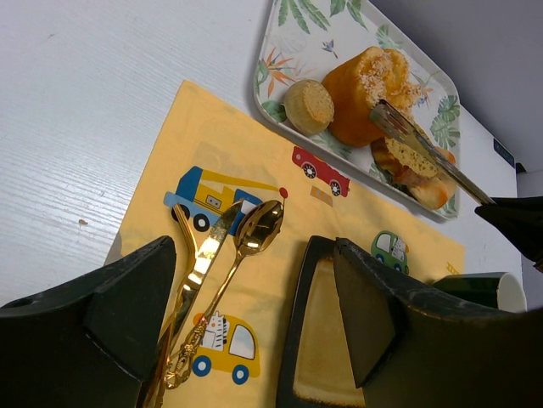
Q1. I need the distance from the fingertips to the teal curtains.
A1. I can't tell, because I don't see any teal curtains.

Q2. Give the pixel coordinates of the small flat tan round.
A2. (308, 105)

